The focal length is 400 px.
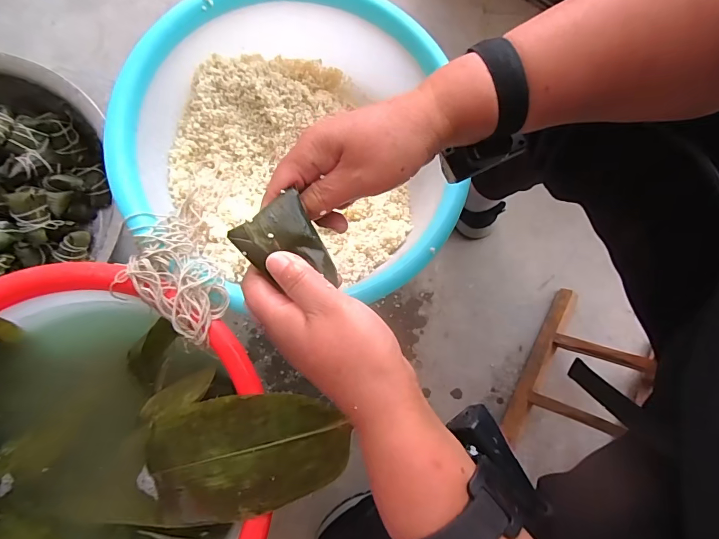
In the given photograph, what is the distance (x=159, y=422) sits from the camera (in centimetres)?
40.6

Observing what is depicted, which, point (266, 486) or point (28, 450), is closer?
point (266, 486)

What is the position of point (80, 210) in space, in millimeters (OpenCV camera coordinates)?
(-493, -104, 713)

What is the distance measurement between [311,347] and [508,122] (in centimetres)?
20.6

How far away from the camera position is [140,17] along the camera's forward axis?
796mm

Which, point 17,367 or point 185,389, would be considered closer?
point 185,389

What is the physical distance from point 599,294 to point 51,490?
2.975ft

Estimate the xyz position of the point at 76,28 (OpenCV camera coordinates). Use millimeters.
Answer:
(-558, -475, 790)

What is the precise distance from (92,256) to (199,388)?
0.462 metres

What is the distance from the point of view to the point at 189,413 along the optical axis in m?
0.386

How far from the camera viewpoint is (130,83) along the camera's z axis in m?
0.401

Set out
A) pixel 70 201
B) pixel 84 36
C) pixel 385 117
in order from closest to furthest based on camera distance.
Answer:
pixel 385 117 → pixel 70 201 → pixel 84 36

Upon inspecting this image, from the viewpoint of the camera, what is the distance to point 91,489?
1.328ft

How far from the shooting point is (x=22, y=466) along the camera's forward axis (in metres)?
0.399

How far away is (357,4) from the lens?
43.4 centimetres

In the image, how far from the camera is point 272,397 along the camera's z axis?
346mm

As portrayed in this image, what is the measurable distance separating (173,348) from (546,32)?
17.04 inches

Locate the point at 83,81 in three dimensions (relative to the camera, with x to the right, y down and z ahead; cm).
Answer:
(-53.2, -36.2, 77.2)

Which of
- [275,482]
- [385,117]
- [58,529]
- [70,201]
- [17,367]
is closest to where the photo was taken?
[385,117]

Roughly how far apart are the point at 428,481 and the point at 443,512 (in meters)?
0.018

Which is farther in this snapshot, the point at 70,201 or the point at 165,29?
the point at 70,201

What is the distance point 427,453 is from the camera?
218 millimetres

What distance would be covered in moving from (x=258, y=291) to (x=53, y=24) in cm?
91.9
